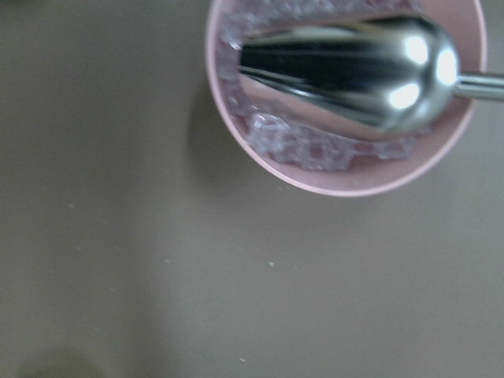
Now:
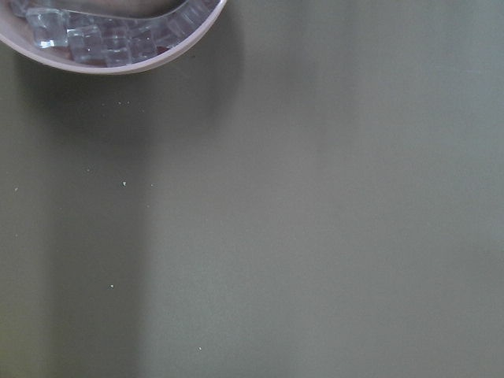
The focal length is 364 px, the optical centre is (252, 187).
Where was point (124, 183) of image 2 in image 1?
[270, 264]
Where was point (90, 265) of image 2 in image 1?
[229, 341]
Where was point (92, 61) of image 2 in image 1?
[292, 164]
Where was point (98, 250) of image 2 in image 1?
[239, 327]
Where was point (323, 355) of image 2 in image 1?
out of view
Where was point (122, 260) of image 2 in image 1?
[260, 338]
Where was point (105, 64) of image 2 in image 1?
[304, 167]
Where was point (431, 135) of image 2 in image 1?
out of view
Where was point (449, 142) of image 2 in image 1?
out of view
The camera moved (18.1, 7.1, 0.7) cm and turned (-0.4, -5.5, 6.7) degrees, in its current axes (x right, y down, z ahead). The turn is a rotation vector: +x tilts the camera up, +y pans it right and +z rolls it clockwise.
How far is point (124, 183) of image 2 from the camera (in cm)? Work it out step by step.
Same point in image 1: (270, 264)
Lens distortion: small
Corrected for the turn = (270, 264) rotated by (0.4, 5.5, -6.7) degrees = (314, 257)
Parallax in x = 314 - 124 = 190 px
Pixels from centre = 314 - 252 = 62 px
Depth = (focal length * move right - pixels from centre * move ahead) / parallax = (364 * 18.1 - 62 * 0.7) / 190 = (6588.4 - 43.4) / 190 = 6545 / 190 = 34.4 cm
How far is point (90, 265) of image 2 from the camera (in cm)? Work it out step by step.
Same point in image 1: (229, 341)
Lens distortion: small
Corrected for the turn = (229, 341) rotated by (0.4, 5.5, -6.7) degrees = (282, 338)
Parallax in x = 282 - 90 = 192 px
Pixels from centre = 282 - 252 = 30 px
Depth = (focal length * move right - pixels from centre * move ahead) / parallax = (364 * 18.1 - 30 * 0.7) / 192 = (6588.4 - 21) / 192 = 6567.4 / 192 = 34.2 cm
